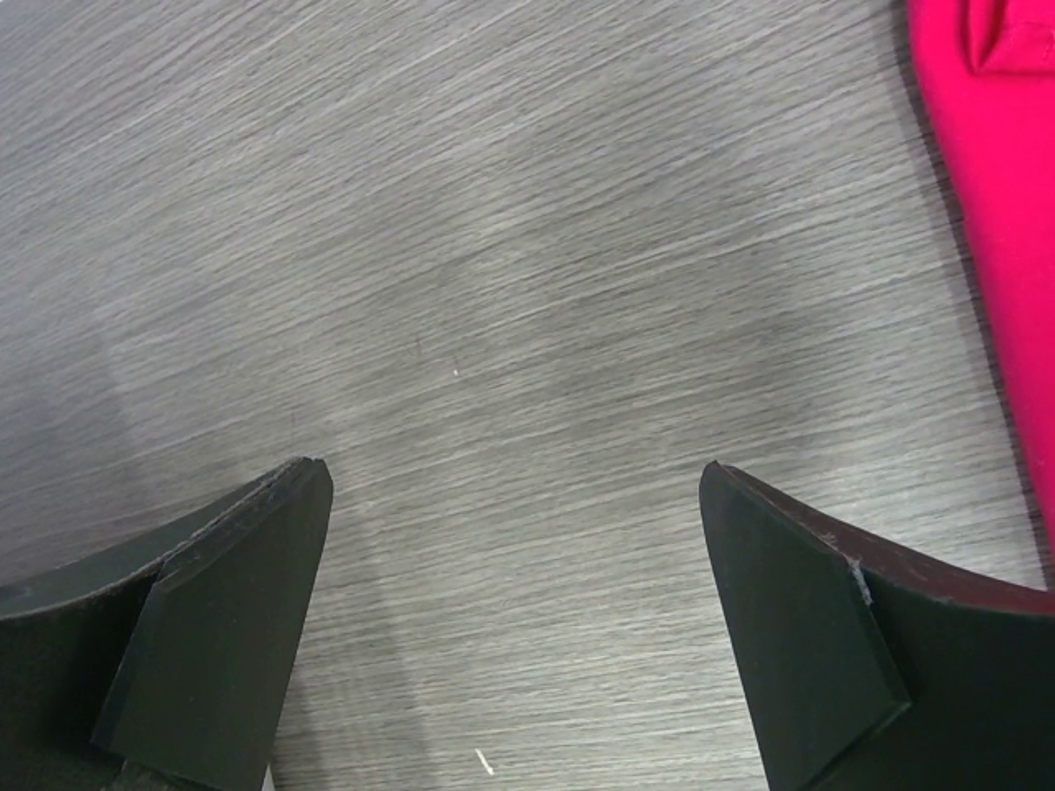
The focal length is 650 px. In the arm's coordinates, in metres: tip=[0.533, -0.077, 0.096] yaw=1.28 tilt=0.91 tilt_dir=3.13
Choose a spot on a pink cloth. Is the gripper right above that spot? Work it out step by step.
Pink cloth: pixel (983, 53)
Going straight down, the gripper lands at: (589, 449)
Error right in the picture ≈ 0.110 m
Error up in the picture ≈ 0.108 m
Picture right, in the arm's axes = (cos(yaw), sin(yaw)) = (cos(1.28), sin(1.28)) = (0.287, 0.958)
Picture up, in the arm's axes = (-sin(yaw), cos(yaw)) = (-0.958, 0.287)
Move = error right × picture right + error up × picture up = 0.110 × (0.287, 0.958) + 0.108 × (-0.958, 0.287) = (-0.072, 0.136) m
New position = tip + move = (0.533, -0.077) + (-0.072, 0.136) = (0.461, 0.059) m
Distance to move = √((-0.072)² + 0.136²) = 0.154 m
Lined up (within 0.02 m)? 0.154 ≥ 0.02, so no
